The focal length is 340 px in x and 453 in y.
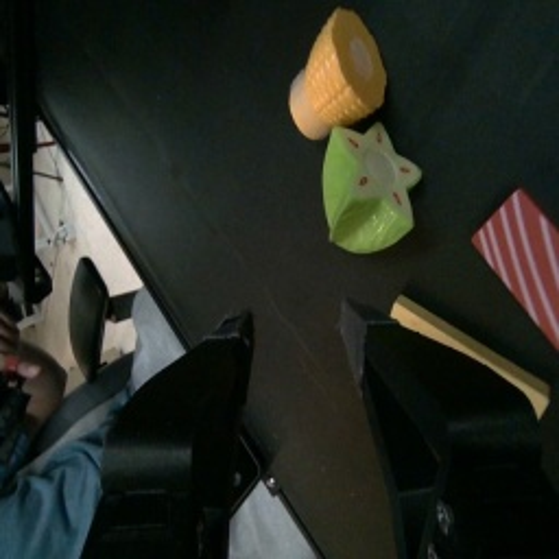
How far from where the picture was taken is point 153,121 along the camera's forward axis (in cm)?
31.8

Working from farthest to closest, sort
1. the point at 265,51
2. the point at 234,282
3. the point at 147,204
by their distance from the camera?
the point at 147,204
the point at 234,282
the point at 265,51

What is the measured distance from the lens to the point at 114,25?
1.087 feet

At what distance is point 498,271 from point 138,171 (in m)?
0.322

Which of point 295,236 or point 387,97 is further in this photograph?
point 295,236

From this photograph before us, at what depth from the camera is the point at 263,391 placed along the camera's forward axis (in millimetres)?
292

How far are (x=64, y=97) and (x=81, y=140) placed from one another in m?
0.053

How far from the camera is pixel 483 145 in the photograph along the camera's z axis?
0.525ft

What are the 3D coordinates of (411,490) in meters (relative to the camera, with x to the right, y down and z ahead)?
(0.039, 0.047, 0.101)

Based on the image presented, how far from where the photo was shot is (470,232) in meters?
0.170

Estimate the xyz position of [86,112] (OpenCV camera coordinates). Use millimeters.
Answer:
(-229, -146, 398)

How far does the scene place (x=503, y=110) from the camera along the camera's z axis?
0.502 ft

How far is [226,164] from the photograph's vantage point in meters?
0.269

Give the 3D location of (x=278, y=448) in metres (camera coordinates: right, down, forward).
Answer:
(-0.003, 0.109, 0.293)

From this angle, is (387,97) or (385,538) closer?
(387,97)

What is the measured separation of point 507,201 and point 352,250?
0.074 m

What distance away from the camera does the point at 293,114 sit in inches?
7.43

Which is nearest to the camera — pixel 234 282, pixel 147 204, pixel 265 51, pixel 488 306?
pixel 488 306

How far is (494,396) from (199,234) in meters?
0.265

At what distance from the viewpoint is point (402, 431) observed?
0.363 feet

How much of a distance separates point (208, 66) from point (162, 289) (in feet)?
0.587

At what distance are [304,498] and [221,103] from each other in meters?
0.247

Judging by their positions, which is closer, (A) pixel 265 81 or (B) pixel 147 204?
(A) pixel 265 81
